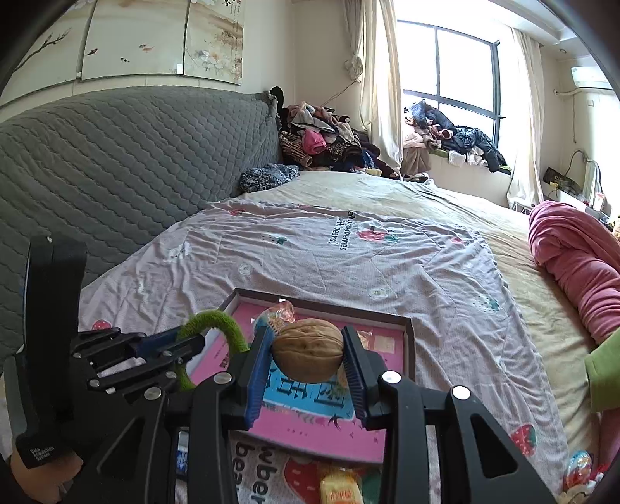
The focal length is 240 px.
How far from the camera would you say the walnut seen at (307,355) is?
101 millimetres
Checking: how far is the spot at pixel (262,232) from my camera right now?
635 millimetres
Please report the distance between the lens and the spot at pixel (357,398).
76 millimetres
